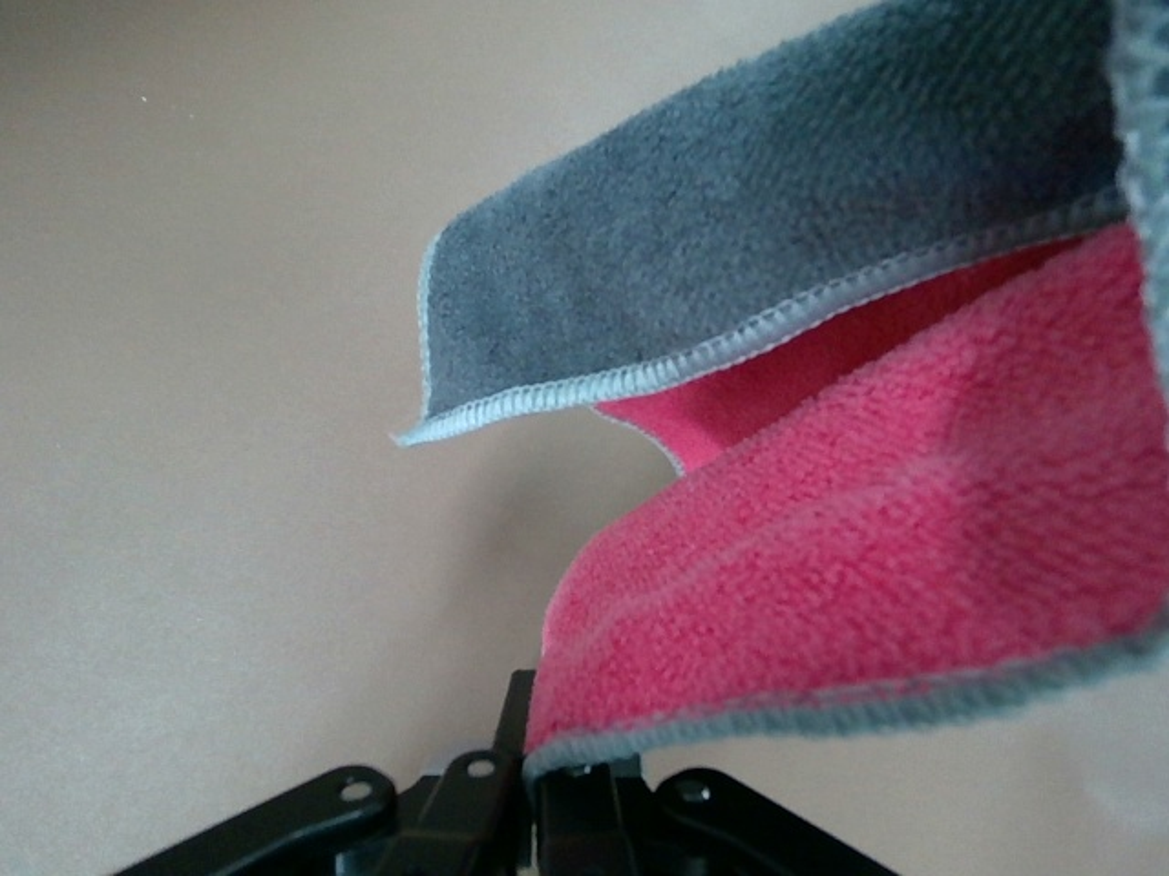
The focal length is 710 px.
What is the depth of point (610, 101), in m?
0.511
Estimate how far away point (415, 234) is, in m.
0.415
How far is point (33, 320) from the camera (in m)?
0.326
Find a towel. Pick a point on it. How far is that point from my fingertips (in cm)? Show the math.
Where the fingertips would meet: pixel (545, 713), depth ≈ 16.4 cm
Towel: pixel (916, 141), depth ≈ 10.6 cm
Forward = object depth − fingertip depth = 10.6 − 16.4 = -5.8 cm
Right of the fingertips ≈ 6.0 cm
Down from the fingertips ≈ -10.8 cm
Straight-line distance = √(forward² + right² + down²) = √((-5.8)² + 6.0² + (-10.8)²) = 13.6 cm
